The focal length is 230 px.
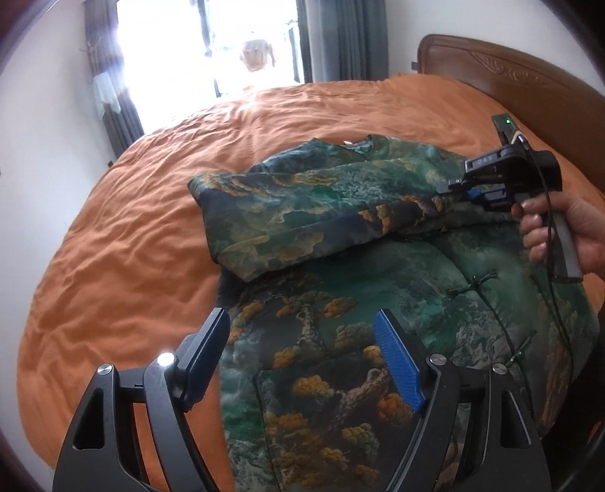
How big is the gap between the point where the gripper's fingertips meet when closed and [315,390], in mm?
74

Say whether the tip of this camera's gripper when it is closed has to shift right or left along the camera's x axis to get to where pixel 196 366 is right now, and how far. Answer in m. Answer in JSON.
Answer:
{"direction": "left", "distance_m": 0.039}

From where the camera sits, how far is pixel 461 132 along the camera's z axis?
58.6 centimetres

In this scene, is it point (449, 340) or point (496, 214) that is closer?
point (449, 340)

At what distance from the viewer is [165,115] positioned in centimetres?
201.6

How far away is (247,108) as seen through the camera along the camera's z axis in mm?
840

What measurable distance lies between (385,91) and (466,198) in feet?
3.793

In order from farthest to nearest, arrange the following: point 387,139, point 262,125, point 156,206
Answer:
1. point 262,125
2. point 387,139
3. point 156,206

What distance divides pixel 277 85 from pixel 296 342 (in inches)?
117.13

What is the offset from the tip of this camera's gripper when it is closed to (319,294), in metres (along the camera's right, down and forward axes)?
(0.018, 0.007, 0.089)

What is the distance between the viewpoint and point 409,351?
79 mm

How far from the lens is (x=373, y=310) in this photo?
19.4 centimetres

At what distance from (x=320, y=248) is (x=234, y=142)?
491mm

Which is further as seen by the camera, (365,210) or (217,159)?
(217,159)

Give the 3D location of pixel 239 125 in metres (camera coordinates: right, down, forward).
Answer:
(-0.210, -0.427, 0.697)

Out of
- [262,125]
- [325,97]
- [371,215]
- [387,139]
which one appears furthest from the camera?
[325,97]

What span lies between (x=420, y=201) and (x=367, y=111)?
2.220 feet

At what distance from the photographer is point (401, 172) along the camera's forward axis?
323 millimetres

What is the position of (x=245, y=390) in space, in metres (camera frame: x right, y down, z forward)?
(-0.045, 0.115, 0.163)

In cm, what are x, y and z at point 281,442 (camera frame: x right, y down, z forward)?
(-1.4, 14.2, 12.8)

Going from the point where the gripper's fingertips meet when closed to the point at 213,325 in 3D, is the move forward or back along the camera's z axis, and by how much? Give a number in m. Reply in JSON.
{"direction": "back", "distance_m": 0.033}

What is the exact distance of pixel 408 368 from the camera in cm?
7.3

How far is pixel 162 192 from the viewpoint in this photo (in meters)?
0.425

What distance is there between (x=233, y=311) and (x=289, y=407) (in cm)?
11.5

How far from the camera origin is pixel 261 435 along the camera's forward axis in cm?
13.4

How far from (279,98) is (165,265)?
39.27 inches

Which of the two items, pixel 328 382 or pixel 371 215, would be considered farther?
pixel 371 215
